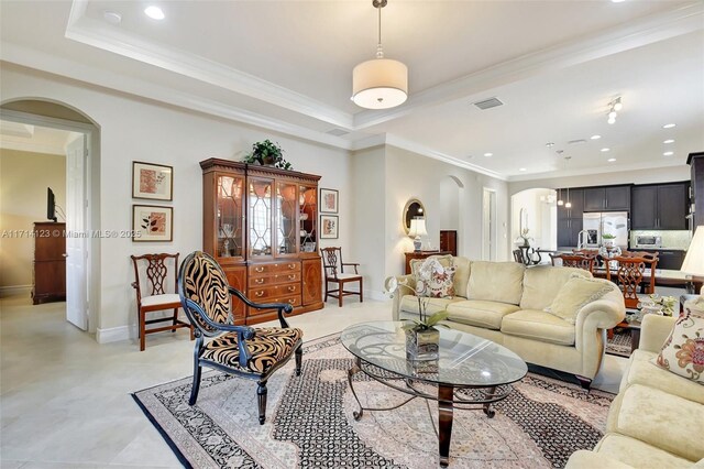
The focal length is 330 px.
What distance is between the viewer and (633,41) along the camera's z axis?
3.03 m

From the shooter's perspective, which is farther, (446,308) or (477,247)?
(477,247)

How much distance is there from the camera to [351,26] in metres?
3.00

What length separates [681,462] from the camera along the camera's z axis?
1.07 m

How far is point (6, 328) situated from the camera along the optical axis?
4.14 metres

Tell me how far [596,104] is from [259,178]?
479 cm

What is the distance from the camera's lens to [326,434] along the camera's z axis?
1.97 metres

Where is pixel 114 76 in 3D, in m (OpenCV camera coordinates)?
(-2.56, -1.70, 3.53)

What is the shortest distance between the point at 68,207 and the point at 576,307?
19.9 feet

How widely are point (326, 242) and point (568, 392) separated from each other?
422 centimetres

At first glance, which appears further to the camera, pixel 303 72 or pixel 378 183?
pixel 378 183

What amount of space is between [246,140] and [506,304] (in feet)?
13.5

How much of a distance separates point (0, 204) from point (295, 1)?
7043 millimetres

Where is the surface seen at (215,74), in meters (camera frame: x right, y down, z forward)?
(-1.57, -1.84, 3.77)

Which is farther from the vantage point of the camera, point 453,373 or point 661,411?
point 453,373

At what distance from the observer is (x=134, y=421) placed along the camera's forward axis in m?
2.13

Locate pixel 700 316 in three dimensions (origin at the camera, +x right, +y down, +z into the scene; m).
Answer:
(1.94, 0.46, 1.82)

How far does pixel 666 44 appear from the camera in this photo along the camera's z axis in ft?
9.87

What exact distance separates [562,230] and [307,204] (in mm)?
7783

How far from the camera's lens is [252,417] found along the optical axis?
7.07ft

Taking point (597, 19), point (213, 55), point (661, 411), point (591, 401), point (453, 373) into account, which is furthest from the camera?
point (213, 55)

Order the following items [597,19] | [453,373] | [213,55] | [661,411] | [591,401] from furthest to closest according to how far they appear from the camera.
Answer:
[213,55], [597,19], [591,401], [453,373], [661,411]

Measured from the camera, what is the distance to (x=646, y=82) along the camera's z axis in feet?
12.5
